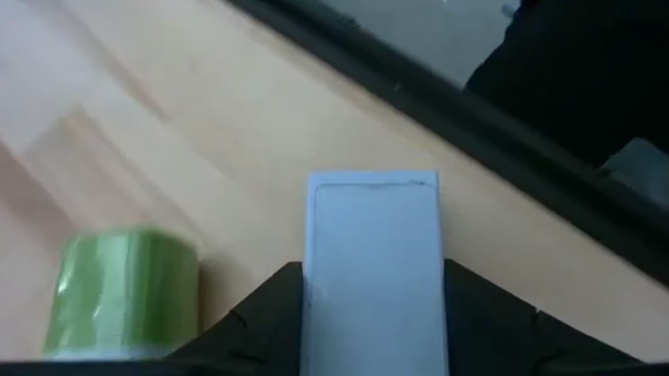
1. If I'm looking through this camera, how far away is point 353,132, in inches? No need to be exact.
5 in
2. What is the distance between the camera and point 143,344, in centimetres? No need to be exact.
8 cm
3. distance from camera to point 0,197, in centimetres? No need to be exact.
13 cm
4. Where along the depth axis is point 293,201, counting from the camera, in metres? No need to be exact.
0.12 m
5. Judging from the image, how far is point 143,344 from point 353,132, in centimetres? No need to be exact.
8 cm
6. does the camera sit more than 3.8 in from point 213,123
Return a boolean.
true
